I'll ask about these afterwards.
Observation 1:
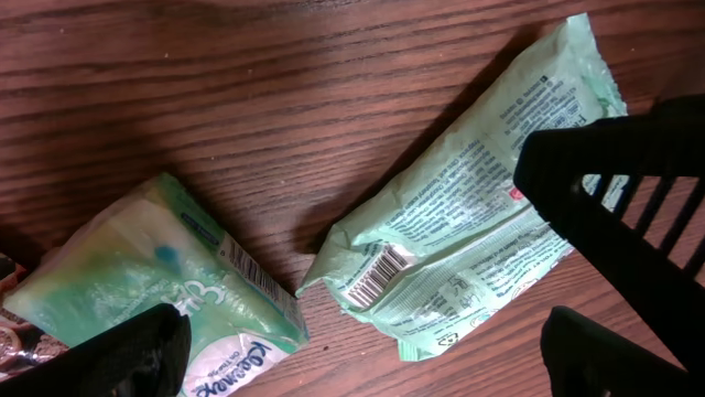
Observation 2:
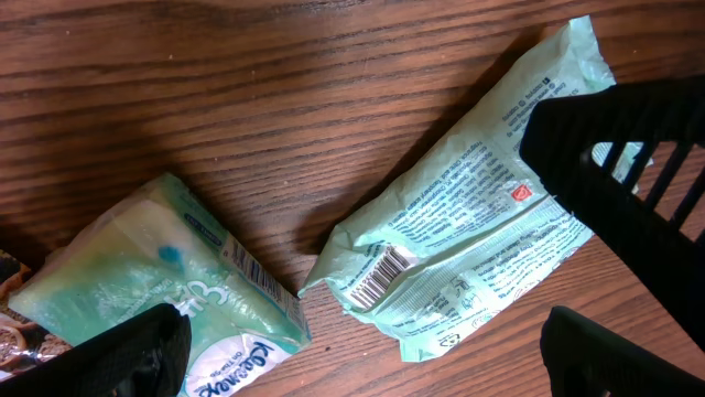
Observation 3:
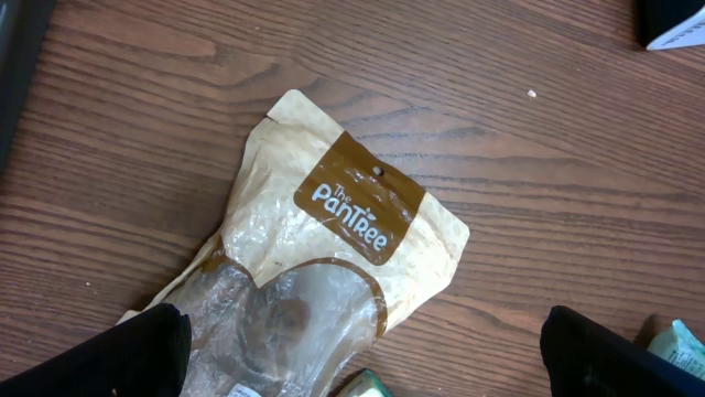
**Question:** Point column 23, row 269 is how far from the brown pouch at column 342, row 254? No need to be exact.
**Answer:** Best guess: 19 centimeters.

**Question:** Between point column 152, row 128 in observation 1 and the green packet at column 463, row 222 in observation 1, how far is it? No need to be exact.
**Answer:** That's roughly 10 centimeters.

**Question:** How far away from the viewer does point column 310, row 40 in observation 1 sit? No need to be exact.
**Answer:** Estimated at 11 centimeters.

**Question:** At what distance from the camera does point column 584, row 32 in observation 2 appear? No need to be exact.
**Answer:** Maybe 10 centimeters.

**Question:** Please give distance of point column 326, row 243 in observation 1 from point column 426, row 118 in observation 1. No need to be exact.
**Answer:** roughly 6 centimeters

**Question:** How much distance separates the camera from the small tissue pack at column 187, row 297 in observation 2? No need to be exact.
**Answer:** It's about 11 centimeters away.

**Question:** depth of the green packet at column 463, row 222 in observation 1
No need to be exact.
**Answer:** Looks like 12 centimeters.

